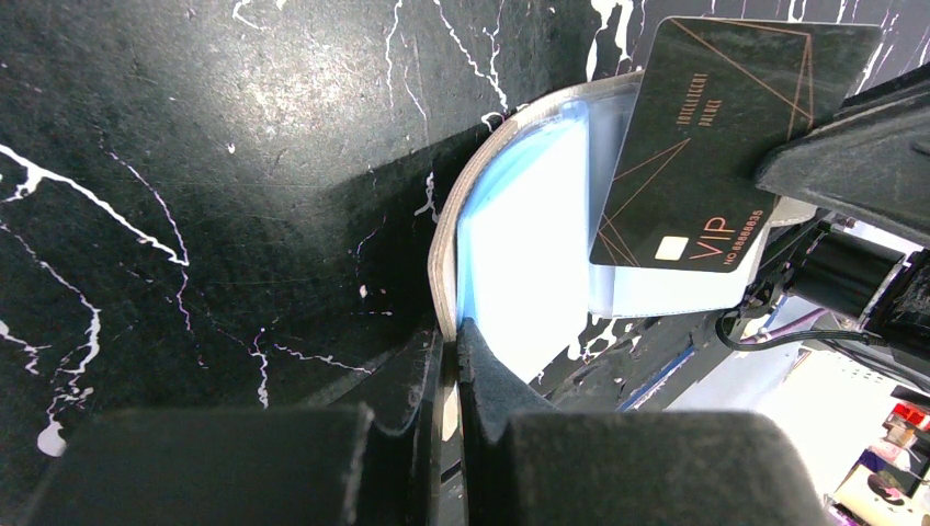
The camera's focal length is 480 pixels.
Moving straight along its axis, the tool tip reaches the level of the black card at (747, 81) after 3.5cm.
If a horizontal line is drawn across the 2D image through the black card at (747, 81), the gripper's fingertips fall below it.
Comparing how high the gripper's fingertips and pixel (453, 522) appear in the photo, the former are higher.
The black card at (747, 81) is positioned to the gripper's right.
